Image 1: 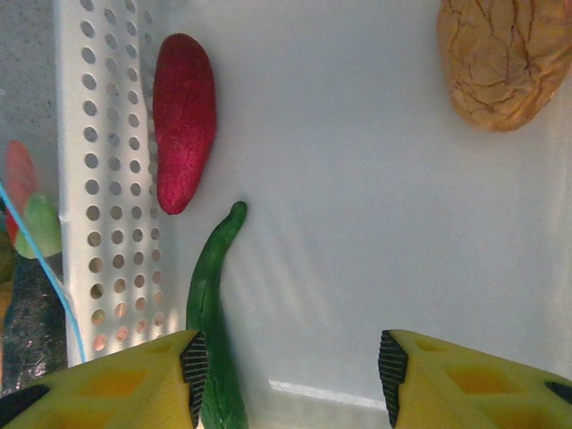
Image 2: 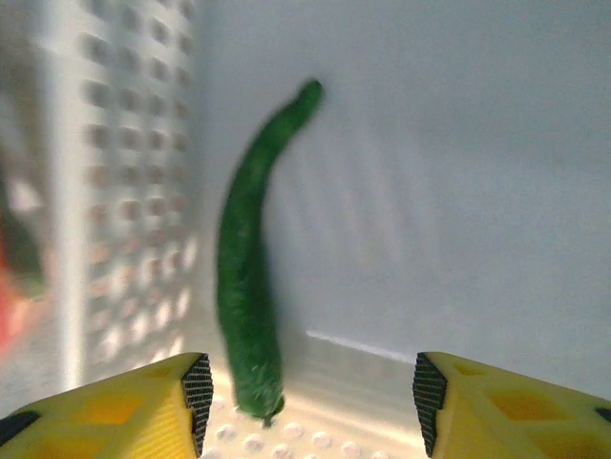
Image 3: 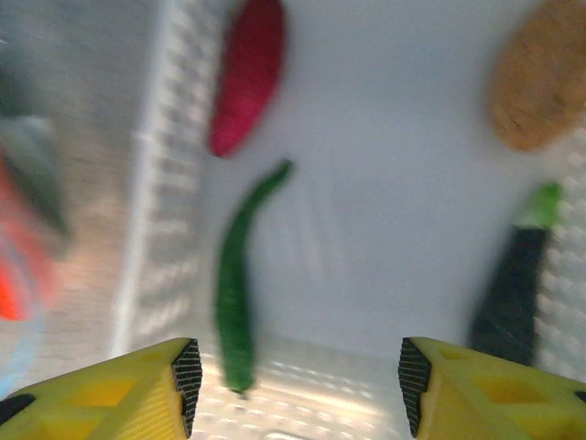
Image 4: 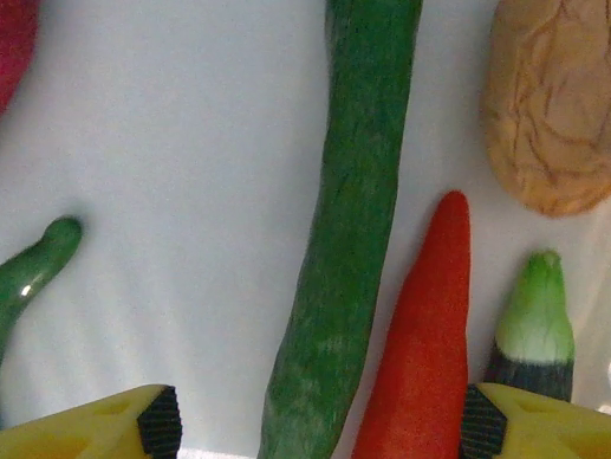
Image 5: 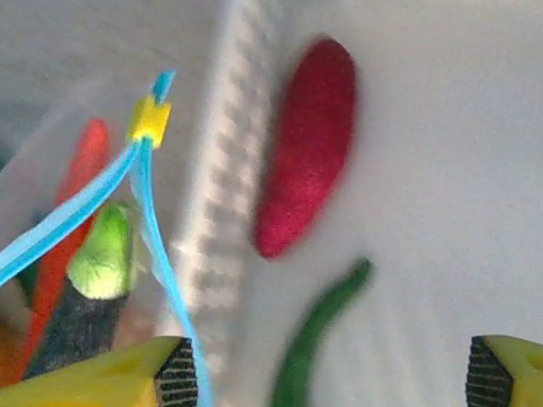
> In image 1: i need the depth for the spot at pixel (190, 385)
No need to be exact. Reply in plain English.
Looking through the camera, the spot at pixel (190, 385) is about 82 millimeters away.
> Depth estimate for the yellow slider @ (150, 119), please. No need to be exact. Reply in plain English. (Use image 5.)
The z-distance from the camera to the yellow slider @ (150, 119) is 181 millimeters.
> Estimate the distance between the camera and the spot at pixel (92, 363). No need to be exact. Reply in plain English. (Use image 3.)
The distance between the lens and the spot at pixel (92, 363) is 291 millimeters.
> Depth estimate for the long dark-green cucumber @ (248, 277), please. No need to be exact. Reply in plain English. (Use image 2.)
From where the picture was taken, the long dark-green cucumber @ (248, 277) is about 180 millimeters away.
